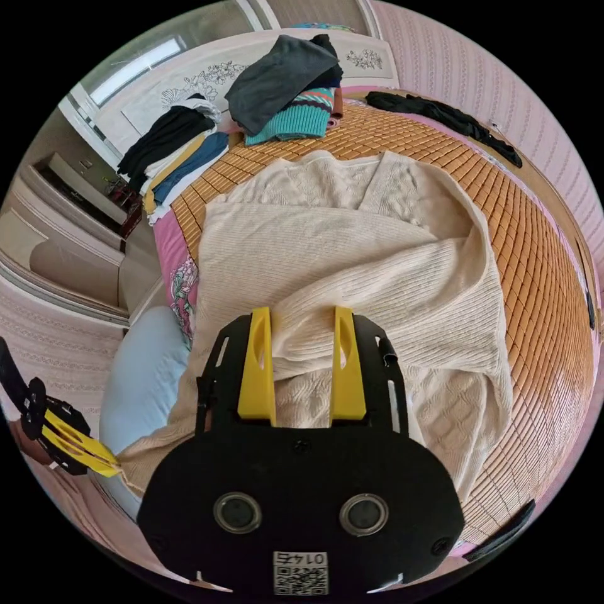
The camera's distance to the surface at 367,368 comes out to 75mm.
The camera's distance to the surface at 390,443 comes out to 42mm.
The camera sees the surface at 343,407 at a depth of 60mm.
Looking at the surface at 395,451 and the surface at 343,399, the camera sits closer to the surface at 395,451.
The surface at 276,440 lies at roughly 45mm from the camera.
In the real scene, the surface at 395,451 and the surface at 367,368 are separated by 39mm, point to point.
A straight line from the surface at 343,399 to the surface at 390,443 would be 25mm long.
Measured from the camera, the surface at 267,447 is 43mm away.
